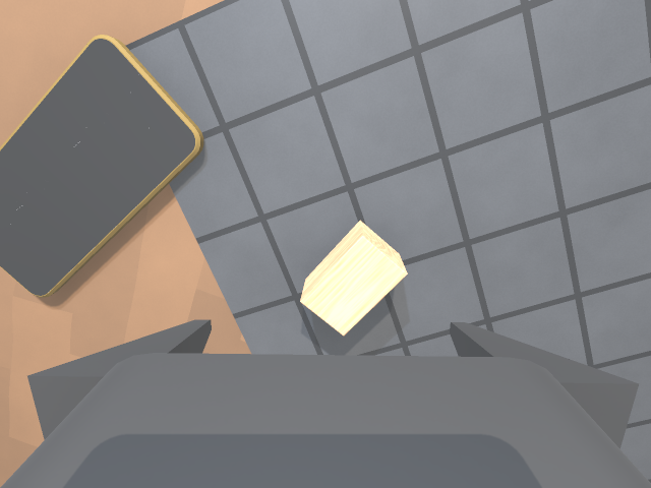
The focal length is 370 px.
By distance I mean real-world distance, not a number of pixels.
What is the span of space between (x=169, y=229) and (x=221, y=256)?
34mm

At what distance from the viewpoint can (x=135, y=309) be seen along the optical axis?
232 millimetres

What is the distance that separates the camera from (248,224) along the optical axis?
20.9cm

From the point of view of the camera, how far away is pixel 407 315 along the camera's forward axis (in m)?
0.22

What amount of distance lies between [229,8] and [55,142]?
112 millimetres

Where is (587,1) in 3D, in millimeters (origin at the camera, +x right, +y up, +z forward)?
(119, 110, 169)

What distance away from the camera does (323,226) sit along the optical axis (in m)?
0.21

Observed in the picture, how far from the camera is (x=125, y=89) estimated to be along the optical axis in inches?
7.17

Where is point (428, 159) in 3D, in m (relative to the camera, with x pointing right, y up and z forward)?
(0.054, 0.044, 0.193)

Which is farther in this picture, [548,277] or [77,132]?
[548,277]

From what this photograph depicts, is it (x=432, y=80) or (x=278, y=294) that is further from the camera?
(x=278, y=294)

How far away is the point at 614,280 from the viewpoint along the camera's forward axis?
209 millimetres

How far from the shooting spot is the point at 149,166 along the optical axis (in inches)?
7.61

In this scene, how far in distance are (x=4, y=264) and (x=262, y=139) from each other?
16.8 centimetres

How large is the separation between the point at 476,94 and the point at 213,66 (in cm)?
13.1

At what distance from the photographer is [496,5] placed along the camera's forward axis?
171 millimetres

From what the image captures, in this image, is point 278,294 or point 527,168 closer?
point 527,168
